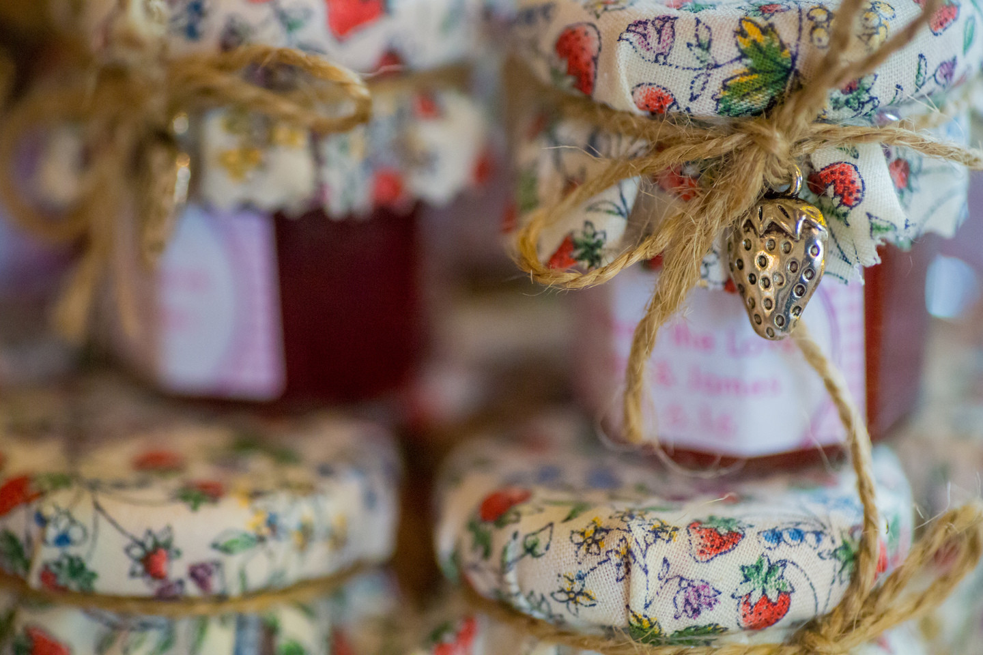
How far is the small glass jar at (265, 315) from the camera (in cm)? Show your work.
Edge pixels: (112, 275), (418, 282)
True span ≈ 3.4 cm
Span in the image = √((418 - 112)² + (282 - 275)²) = 306 px
Focal length ≈ 2400 px
Distance from the camera = focal length × true span / span in the image = 2400 × 3.4 / 306 = 26.7 cm
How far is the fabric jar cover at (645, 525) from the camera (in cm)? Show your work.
Edge pixels: (438, 507), (905, 558)
True span ≈ 4.5 cm
Span in the image = √((905 - 438)² + (558 - 507)²) = 470 px
Distance from the camera = focal length × true span / span in the image = 2400 × 4.5 / 470 = 23.0 cm
